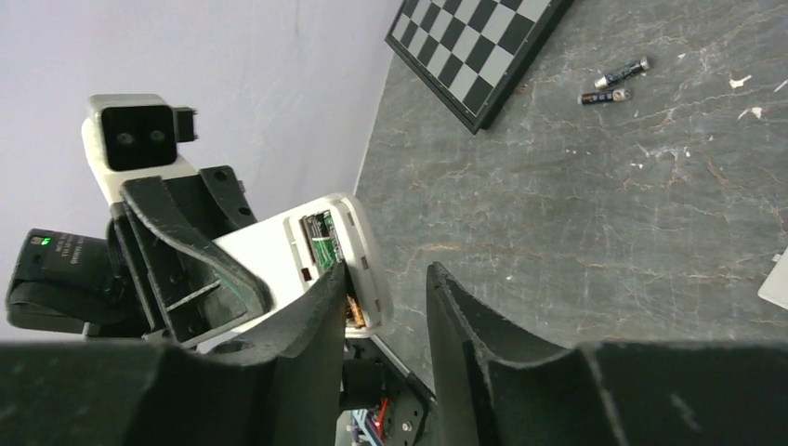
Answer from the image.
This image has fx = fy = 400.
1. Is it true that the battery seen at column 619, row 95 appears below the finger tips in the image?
no
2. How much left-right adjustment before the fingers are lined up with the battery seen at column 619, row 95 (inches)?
7.3 in right
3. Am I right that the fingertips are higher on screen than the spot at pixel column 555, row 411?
yes
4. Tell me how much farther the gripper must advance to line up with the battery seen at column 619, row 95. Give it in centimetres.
20.3 cm
